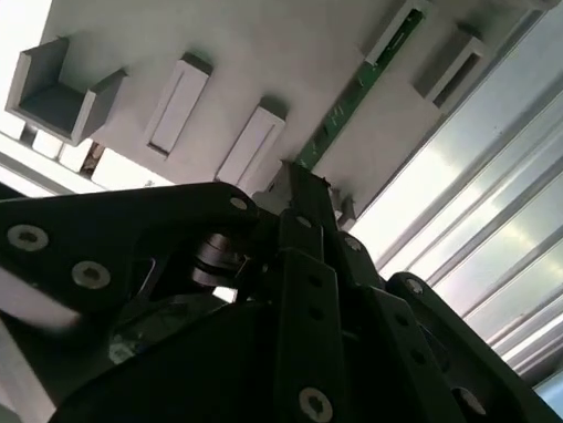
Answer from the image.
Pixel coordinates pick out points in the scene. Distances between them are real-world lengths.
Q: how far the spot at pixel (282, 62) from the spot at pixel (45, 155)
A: It's about 6.4in.
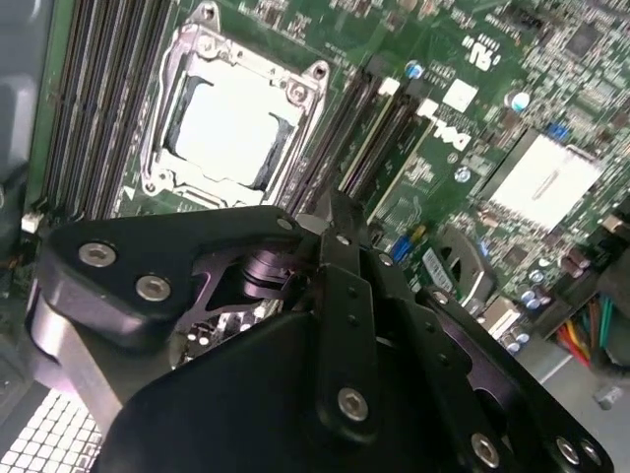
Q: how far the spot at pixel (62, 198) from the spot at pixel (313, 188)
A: It's about 5.5in.
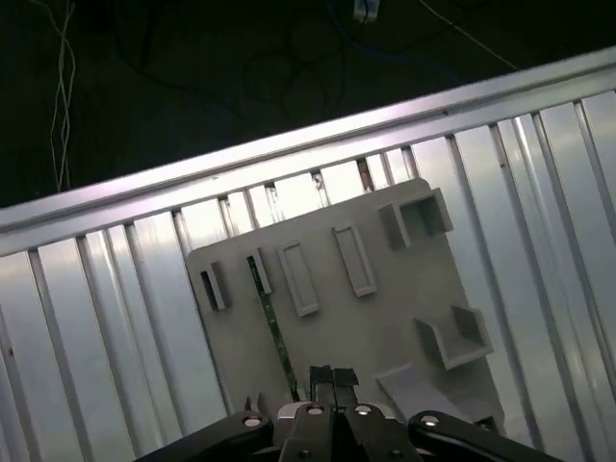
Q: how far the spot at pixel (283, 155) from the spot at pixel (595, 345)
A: It's about 12.3in.
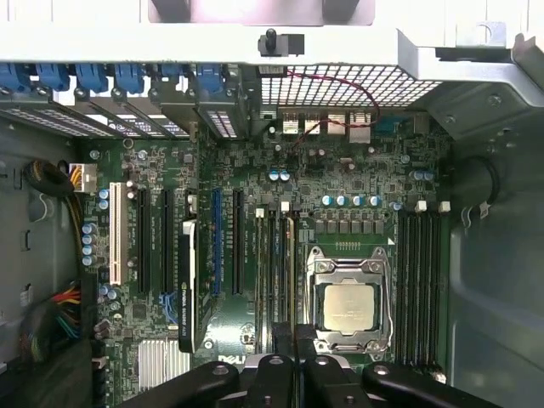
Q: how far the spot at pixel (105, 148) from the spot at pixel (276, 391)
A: It's about 10.4in.
